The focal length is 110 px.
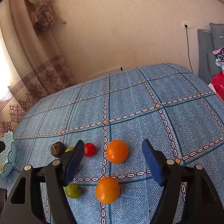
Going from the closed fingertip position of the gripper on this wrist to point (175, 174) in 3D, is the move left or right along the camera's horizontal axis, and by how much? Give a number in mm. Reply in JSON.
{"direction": "right", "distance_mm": 43}

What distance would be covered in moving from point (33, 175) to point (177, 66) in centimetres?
48.5

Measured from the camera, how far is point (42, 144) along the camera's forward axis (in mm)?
253

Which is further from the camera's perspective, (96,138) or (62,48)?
(62,48)

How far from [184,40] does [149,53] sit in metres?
0.529

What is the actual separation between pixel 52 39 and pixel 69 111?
106.4cm

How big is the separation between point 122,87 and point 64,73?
39.87 inches

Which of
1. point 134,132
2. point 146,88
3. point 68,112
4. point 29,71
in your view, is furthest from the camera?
point 29,71

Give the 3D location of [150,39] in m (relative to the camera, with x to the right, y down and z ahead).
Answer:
(0.423, -0.790, 0.908)

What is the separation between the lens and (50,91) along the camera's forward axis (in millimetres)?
795

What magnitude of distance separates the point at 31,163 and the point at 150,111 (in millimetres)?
345

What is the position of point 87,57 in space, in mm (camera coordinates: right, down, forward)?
(-278, -617, 1060)

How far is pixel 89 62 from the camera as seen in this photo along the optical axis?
1.103 m

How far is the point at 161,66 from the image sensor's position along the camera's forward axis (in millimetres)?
371

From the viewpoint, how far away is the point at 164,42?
90.4cm

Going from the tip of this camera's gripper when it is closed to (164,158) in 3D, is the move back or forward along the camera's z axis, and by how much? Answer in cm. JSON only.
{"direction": "back", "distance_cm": 5.3}

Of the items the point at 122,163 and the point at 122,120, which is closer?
the point at 122,163

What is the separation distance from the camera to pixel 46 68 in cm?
72.2

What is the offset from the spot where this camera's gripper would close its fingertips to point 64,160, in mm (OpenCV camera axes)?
(-43, 2, -52)

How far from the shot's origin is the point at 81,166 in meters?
0.184

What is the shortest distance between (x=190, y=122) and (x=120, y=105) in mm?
176

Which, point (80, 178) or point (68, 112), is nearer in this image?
point (80, 178)

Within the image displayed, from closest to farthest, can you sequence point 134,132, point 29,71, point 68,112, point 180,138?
1. point 180,138
2. point 134,132
3. point 68,112
4. point 29,71

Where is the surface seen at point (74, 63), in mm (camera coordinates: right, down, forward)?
(-442, -570, 1095)

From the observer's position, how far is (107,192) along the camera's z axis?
11.4 cm

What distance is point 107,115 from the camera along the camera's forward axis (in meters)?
0.262

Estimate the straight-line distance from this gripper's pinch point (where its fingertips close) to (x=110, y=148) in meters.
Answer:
0.043
